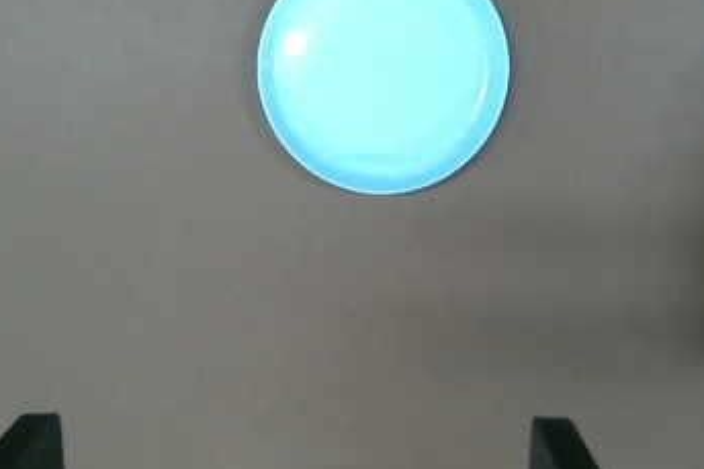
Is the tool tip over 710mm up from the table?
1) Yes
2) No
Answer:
2
